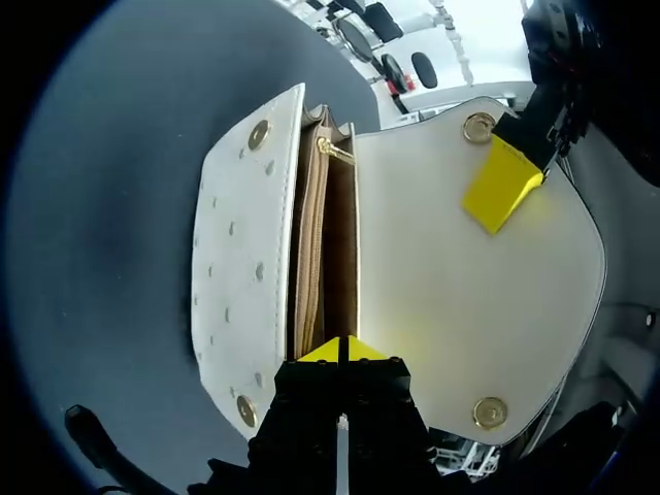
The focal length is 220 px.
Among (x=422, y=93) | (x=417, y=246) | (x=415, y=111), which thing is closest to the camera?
(x=417, y=246)

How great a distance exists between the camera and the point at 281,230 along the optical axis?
0.293 ft

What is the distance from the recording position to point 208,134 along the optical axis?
0.533 ft

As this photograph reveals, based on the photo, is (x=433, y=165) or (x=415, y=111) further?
(x=415, y=111)

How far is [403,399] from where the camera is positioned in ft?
0.203

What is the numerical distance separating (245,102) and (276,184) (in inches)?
7.67

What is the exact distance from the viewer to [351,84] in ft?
1.228

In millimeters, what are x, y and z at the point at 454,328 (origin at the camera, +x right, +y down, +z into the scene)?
(60, 39, 101)

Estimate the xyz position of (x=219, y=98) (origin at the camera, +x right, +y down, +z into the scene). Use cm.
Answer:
(-13.3, -17.0, 16.2)

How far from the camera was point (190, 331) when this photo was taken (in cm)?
15.3

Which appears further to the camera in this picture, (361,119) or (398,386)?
(361,119)

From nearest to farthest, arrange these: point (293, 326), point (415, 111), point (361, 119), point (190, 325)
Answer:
point (293, 326) < point (190, 325) < point (361, 119) < point (415, 111)

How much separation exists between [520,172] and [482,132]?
3.4cm

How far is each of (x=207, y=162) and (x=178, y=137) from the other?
4.8cm

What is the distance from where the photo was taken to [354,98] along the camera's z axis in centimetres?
38.4

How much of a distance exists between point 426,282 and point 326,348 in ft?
0.208

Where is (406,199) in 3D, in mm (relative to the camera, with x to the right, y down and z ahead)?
(38, -33, 121)

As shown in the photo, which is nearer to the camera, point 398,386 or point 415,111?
point 398,386

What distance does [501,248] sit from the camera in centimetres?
8.5

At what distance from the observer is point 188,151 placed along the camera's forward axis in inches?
5.81

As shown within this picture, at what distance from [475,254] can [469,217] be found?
19 millimetres

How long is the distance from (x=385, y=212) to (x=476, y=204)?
0.058 metres

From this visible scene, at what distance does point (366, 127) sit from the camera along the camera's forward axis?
42.0 centimetres
